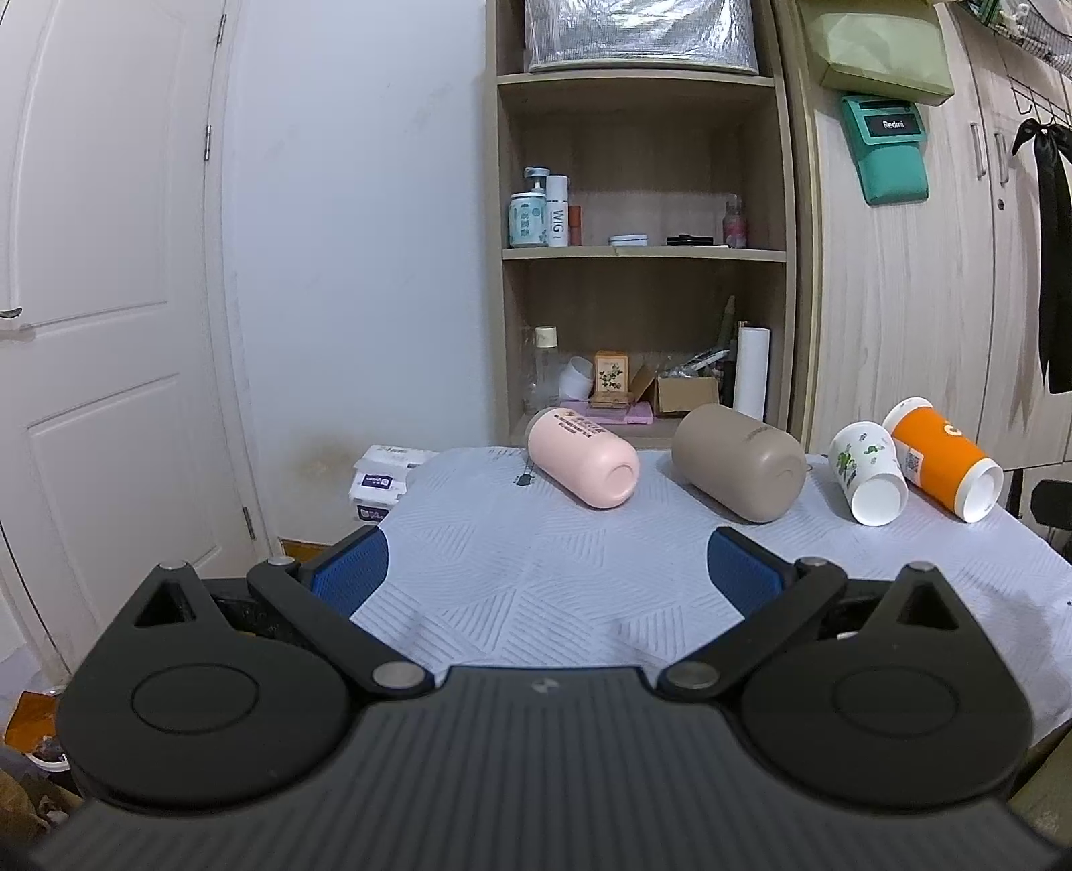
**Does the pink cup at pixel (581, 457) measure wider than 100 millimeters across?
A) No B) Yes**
A

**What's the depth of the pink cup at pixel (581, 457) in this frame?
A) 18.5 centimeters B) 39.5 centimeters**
B

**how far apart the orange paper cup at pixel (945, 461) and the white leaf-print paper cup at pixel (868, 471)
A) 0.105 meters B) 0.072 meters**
A

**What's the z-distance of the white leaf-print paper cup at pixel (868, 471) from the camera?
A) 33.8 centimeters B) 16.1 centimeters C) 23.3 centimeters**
A

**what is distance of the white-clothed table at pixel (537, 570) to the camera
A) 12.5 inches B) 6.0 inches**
A

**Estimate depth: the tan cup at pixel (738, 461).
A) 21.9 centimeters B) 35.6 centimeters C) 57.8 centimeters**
B

